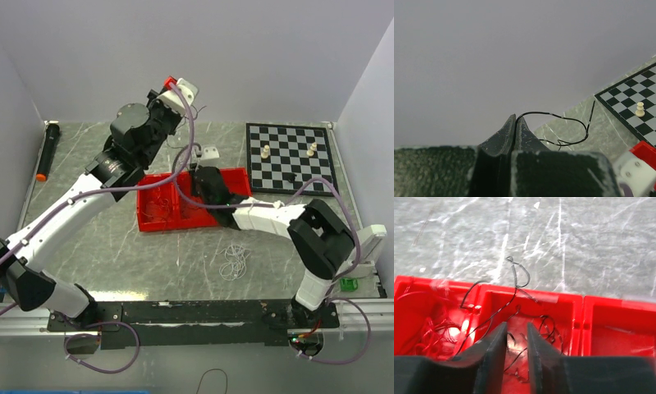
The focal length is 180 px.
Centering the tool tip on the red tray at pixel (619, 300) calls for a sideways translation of 11 cm right.
